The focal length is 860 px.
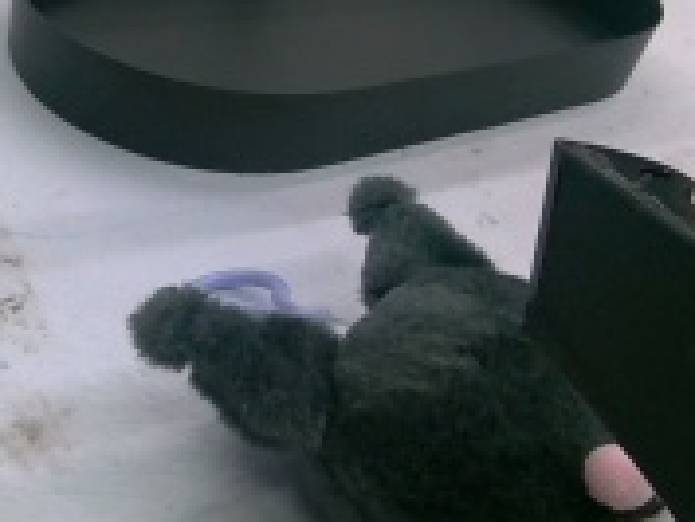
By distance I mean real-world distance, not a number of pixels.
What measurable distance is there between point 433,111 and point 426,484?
17.8cm

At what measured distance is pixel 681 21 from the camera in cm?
48.4

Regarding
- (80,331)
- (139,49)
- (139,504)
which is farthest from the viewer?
(139,49)

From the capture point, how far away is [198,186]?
263 mm

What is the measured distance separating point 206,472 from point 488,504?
0.06m

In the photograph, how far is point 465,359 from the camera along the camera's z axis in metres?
0.16

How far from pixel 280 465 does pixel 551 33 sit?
0.30 m

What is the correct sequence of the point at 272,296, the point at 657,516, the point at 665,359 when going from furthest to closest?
the point at 272,296 → the point at 657,516 → the point at 665,359

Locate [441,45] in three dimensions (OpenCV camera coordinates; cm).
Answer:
(4.0, -9.4, 38.2)

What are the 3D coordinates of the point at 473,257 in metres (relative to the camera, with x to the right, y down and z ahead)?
(0.028, -0.001, 0.208)

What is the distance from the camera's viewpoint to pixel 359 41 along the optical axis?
0.37 meters

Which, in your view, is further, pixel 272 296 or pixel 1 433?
pixel 272 296

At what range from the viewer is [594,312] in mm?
103

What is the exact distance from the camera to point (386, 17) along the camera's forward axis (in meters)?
0.39

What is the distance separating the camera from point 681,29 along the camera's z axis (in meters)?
0.47

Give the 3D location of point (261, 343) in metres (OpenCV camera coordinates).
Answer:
(-0.017, 0.016, 0.169)

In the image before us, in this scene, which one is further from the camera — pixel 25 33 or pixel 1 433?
pixel 25 33

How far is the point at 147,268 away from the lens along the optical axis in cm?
22.9

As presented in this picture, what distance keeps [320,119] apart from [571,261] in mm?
176

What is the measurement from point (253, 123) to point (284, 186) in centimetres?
2.4

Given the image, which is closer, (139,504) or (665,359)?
(665,359)

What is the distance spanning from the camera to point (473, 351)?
163 millimetres

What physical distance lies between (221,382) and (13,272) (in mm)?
82
